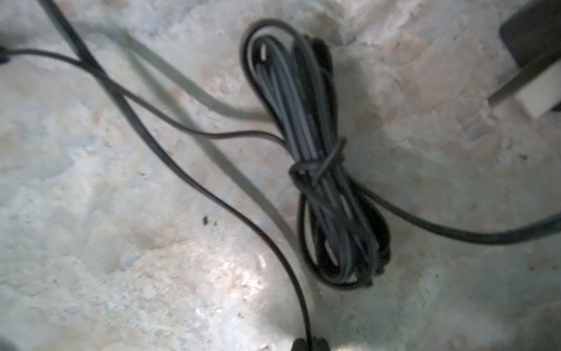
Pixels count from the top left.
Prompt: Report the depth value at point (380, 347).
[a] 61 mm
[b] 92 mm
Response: [b]

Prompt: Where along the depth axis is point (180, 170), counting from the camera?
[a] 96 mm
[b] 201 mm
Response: [a]

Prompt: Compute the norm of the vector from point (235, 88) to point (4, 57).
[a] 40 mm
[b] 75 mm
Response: [b]

